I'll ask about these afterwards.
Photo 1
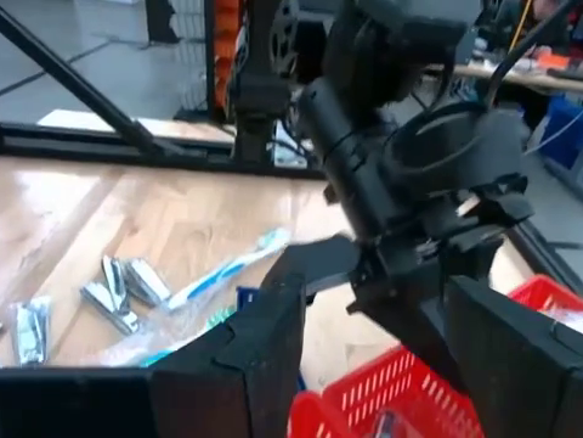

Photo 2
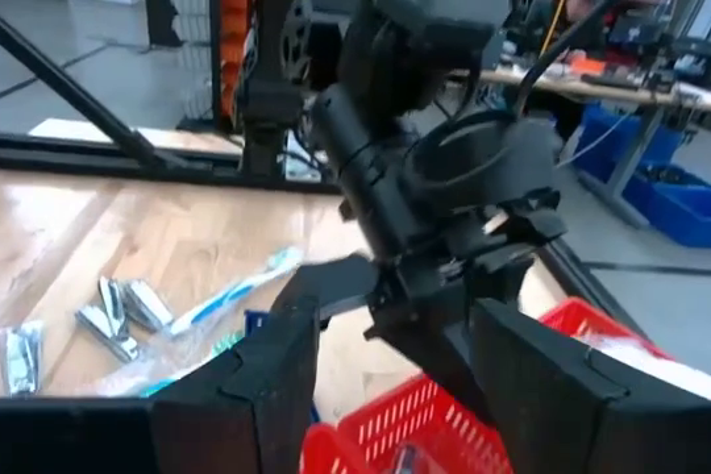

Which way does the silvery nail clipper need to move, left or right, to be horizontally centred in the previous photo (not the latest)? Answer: right
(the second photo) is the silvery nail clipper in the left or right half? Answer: left
